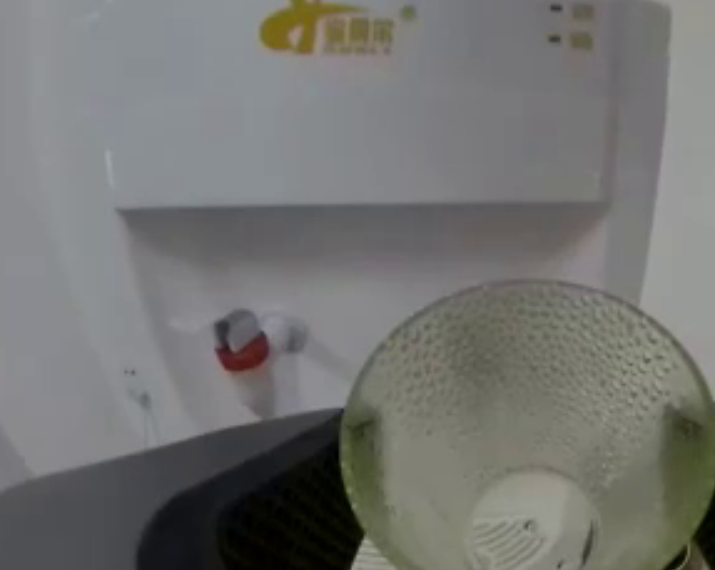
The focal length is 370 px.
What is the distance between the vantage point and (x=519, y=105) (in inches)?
5.13

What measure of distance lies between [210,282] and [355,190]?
0.117 meters

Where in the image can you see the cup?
(531,436)

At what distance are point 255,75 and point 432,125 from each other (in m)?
0.078

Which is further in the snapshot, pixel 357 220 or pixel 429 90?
pixel 357 220

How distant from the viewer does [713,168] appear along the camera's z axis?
0.329 m

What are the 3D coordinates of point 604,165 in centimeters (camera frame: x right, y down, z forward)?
(10.4, -5.1, 13.2)

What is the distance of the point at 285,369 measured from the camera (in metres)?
0.266

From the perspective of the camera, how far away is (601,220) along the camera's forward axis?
149mm

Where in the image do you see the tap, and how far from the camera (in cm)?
(242, 342), 19.7 cm

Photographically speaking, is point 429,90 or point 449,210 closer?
point 429,90

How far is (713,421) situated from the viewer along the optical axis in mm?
56

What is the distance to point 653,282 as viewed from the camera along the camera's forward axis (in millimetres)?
423

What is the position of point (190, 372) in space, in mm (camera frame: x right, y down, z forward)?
(-114, 59, 272)

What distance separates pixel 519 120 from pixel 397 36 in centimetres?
6.1

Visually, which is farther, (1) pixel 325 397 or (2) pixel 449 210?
(1) pixel 325 397

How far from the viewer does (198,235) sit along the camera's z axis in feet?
0.709

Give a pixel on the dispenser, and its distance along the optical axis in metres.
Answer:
(359,118), 0.148 metres

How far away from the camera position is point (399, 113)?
0.143 meters
